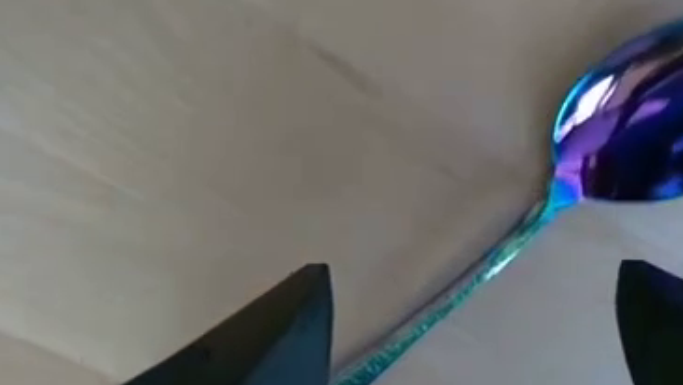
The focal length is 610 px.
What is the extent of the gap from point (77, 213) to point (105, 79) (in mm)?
32

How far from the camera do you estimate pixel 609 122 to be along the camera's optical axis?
0.374 ft

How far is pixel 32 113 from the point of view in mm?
133

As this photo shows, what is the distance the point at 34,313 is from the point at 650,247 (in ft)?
0.477

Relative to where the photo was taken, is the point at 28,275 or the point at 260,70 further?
the point at 28,275

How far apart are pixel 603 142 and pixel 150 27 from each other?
0.093 m

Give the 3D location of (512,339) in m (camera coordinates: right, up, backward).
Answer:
(0.042, -0.036, -0.145)

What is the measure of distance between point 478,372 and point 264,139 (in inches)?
3.06

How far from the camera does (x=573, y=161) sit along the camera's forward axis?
0.395ft

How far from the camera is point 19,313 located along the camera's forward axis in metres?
0.151

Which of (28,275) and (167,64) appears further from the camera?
(28,275)

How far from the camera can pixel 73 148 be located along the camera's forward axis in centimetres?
13.6

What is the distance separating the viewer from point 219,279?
0.145m

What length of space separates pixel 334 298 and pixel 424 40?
6.3 cm

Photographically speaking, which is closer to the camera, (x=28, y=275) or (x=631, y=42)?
(x=631, y=42)

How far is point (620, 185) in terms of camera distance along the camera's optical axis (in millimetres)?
119

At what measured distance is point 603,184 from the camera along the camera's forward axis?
0.120m

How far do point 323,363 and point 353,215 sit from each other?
0.044m

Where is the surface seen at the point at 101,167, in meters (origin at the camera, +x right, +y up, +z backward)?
(-0.051, 0.005, -0.137)

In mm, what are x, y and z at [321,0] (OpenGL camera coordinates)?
(-4, 38, -121)

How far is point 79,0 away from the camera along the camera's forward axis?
124 millimetres
